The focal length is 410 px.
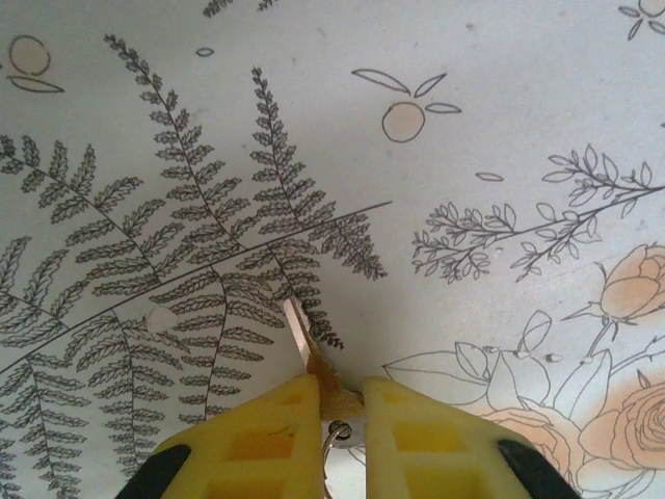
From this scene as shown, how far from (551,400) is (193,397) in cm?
8.6

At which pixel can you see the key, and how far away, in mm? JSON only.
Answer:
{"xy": [300, 335], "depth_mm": 92}

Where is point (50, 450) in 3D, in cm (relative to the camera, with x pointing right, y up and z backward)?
(-7.0, -4.9, -9.9)

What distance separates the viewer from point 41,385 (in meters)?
0.094

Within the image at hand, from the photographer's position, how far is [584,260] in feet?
0.292

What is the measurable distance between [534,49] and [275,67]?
51 mm

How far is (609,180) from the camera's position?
8.5cm

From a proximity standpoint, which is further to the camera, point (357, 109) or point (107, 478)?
point (107, 478)

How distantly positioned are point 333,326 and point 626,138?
73 mm

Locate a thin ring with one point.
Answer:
(335, 434)

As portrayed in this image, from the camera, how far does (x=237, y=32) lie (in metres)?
0.077

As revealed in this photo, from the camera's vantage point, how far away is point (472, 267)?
0.292ft

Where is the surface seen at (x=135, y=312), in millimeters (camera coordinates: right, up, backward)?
(-45, -14, -90)

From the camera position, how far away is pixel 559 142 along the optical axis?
0.083 meters

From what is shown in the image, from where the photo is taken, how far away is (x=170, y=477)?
0.185ft

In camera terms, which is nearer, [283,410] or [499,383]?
[283,410]

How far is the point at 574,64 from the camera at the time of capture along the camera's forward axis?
3.11 inches

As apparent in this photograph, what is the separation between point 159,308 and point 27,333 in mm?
31
